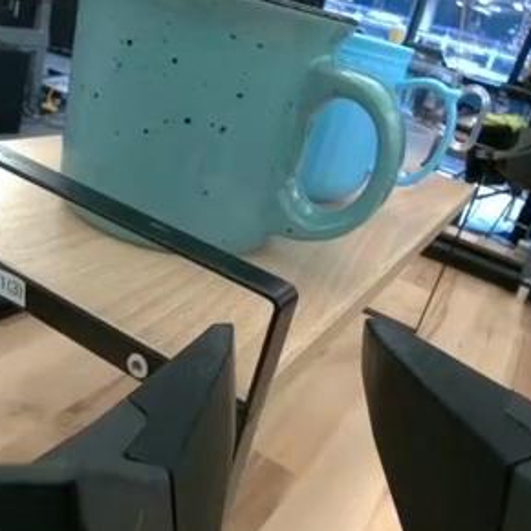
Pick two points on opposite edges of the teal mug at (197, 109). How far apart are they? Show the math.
Real size ≈ 12.3 cm
Edge pixels: (71, 77), (399, 162)
Size in the image = √((399 − 71)² + (162 − 77)²) = 339 px
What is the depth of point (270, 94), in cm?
20.3
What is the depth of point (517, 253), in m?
0.826
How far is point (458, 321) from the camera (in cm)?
60.4
